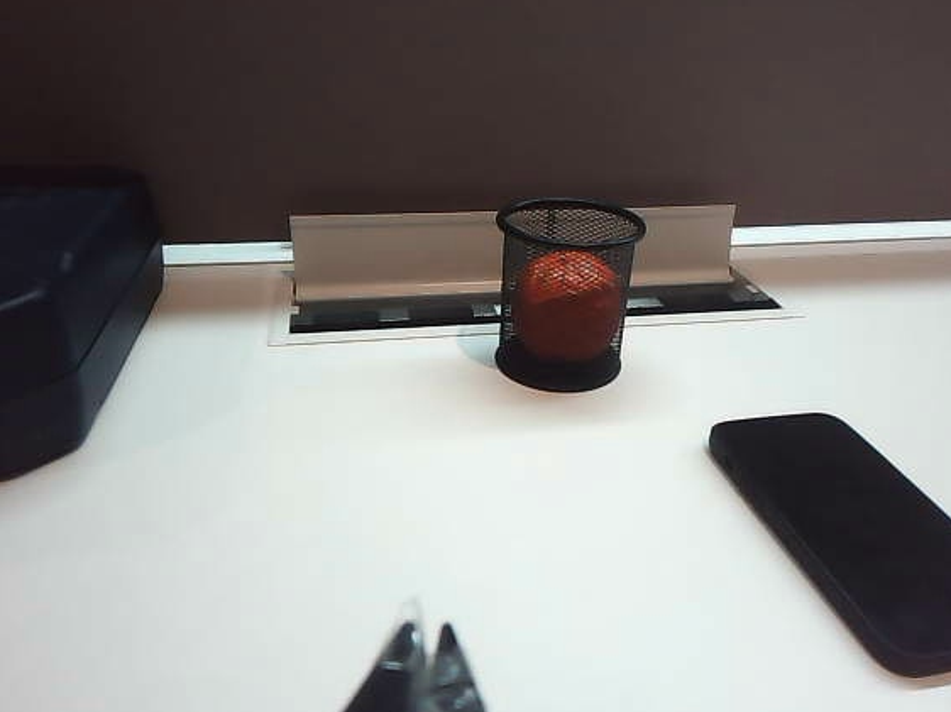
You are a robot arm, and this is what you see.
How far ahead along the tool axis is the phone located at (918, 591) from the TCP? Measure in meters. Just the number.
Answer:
0.167
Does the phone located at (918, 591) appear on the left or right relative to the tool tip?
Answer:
right
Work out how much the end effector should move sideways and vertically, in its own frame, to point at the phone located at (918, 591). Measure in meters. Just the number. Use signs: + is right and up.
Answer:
0.181, -0.163
